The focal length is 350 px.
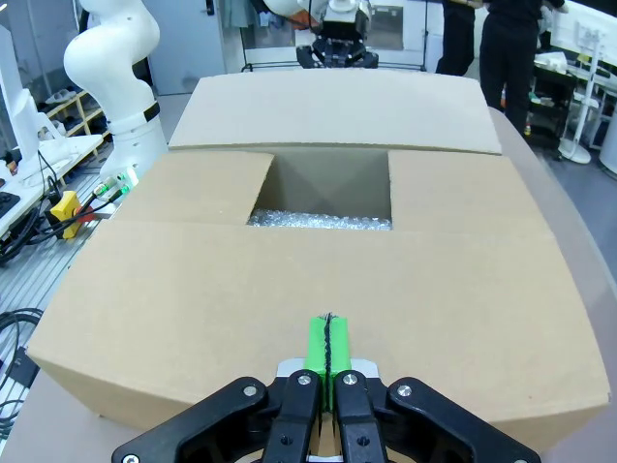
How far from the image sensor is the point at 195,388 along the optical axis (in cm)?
14.7

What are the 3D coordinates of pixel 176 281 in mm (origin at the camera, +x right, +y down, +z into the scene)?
(-79, 30, 198)

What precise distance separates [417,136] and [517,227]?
5.30 inches

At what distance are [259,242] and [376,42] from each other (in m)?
3.932

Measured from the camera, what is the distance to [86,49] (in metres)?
0.451

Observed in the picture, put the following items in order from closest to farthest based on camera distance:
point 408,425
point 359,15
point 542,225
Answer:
1. point 408,425
2. point 542,225
3. point 359,15

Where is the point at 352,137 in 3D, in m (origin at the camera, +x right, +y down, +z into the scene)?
(0.041, -0.089, 0.320)

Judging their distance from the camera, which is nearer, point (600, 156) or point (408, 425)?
point (408, 425)

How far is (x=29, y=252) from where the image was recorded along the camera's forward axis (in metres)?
0.625

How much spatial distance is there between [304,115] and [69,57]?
457 millimetres

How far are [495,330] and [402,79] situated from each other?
0.289 metres

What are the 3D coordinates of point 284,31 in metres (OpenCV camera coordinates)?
(-0.274, -2.257, 3.506)

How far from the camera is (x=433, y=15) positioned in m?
3.125

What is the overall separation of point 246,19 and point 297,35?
0.610 meters

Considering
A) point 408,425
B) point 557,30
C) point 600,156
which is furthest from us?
point 600,156

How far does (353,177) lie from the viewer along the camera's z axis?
34.2 centimetres

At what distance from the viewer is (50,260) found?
601 mm

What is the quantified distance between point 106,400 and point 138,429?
0.065 metres

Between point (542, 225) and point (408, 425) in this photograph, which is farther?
point (542, 225)

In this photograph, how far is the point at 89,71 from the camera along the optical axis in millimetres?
481

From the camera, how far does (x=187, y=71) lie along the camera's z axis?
3539mm

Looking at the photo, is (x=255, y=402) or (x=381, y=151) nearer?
(x=255, y=402)

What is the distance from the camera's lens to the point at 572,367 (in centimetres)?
13.3
